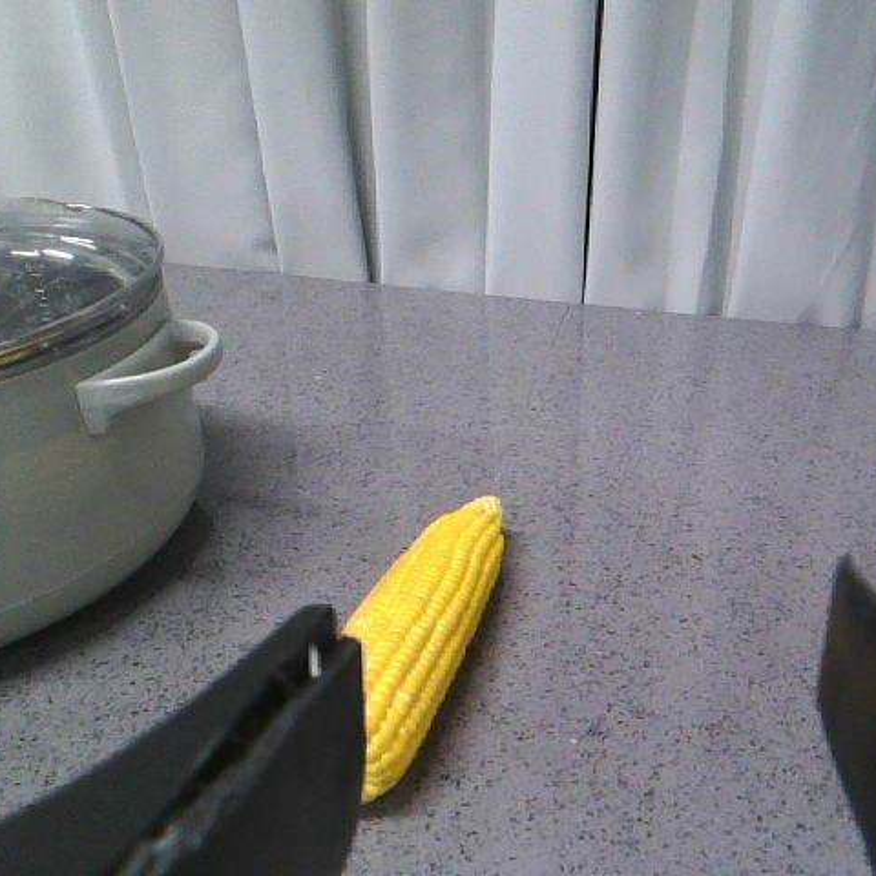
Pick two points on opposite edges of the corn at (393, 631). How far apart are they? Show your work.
Actual size ≈ 4.7 cm
Opposite edges: (355, 613), (459, 663)
Size in pixels = √((459 − 355)² + (663 − 613)²) = 115 px
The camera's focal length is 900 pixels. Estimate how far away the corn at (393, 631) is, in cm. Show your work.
Distance from the camera = focal length × actual size / size in pixels = 900 × 4.7 / 115 = 36.8 cm
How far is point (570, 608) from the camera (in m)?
0.444
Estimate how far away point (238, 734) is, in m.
0.083
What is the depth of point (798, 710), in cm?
39.1
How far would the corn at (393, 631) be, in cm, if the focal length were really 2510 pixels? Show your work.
Distance from the camera = focal length × actual size / size in pixels = 2510 × 4.7 / 115 = 102.6 cm
